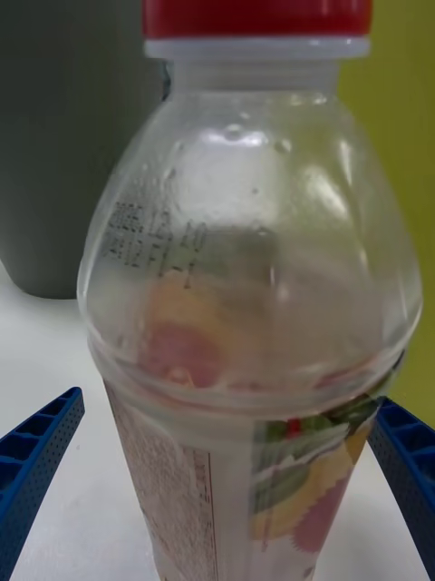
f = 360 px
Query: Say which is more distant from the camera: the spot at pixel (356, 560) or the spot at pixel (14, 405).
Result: The spot at pixel (14, 405) is further.
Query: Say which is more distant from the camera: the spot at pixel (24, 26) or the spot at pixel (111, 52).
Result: The spot at pixel (111, 52) is further.
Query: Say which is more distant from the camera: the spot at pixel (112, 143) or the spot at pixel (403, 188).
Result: The spot at pixel (112, 143) is further.
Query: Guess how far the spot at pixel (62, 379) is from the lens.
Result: Close to 0.241 meters.
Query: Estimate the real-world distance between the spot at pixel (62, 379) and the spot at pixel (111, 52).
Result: ~0.214 meters
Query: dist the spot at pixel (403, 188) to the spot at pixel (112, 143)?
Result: Close to 0.200 meters.
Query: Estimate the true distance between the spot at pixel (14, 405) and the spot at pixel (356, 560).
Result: It comes to 0.204 meters.
